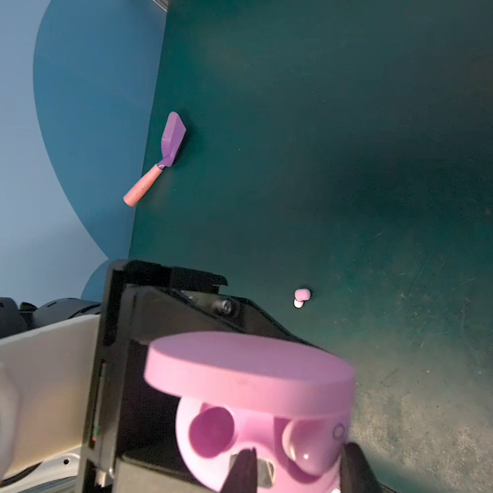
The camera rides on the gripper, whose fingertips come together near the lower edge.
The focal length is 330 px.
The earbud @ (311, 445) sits 0.9 centimetres from the gripper's fingertips.
